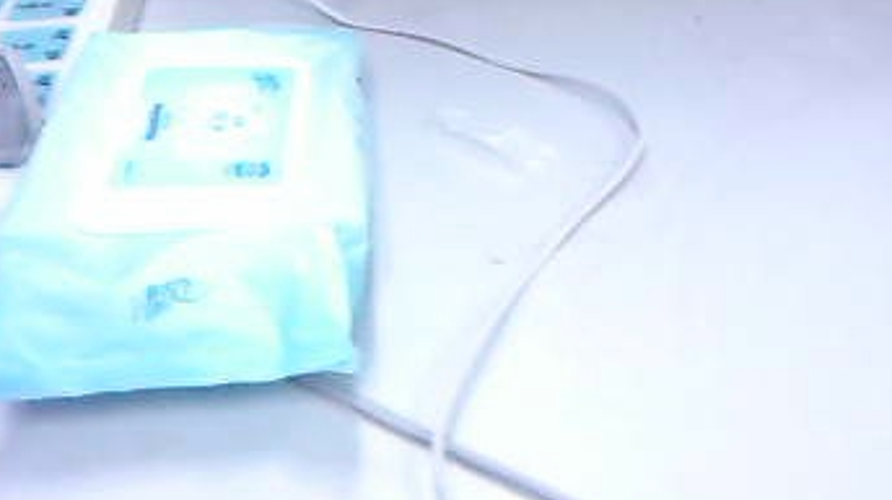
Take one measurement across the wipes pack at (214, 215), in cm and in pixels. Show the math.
True span ≈ 12.0 cm
Opposite edges: (3, 215), (369, 215)
Span in the image = 369 − 3 = 366 px
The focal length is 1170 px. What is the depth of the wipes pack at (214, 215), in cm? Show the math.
Distance from the camera = focal length × true span / span in the image = 1170 × 12.0 / 366 = 38.4 cm
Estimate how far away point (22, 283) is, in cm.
36.9
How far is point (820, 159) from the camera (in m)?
0.507
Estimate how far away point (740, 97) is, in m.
0.554
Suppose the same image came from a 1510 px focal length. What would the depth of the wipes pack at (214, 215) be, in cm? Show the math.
Distance from the camera = focal length × true span / span in the image = 1510 × 12.0 / 366 = 49.5 cm
